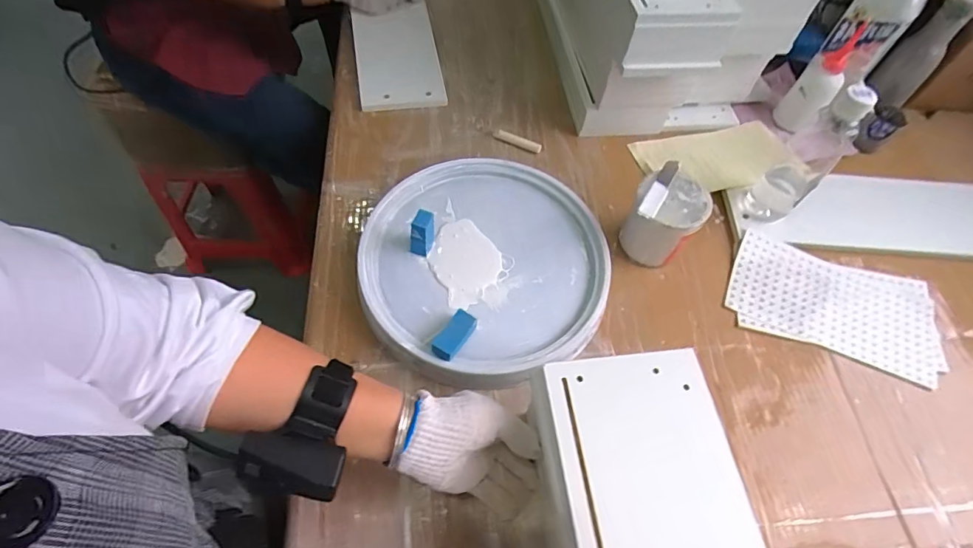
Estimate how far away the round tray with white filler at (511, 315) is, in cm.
57.6
